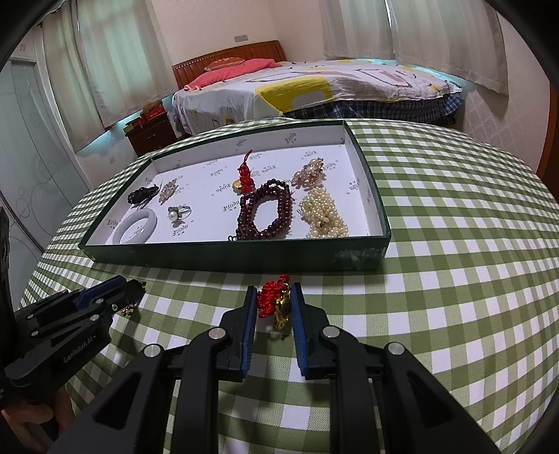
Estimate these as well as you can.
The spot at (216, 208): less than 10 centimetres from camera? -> Nope.
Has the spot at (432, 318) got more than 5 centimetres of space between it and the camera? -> Yep.
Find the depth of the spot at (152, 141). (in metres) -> Its depth is about 1.685 metres.
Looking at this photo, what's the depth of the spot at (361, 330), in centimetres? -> 10.9 centimetres or so.
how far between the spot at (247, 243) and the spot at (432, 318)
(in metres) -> I get 0.126 metres.
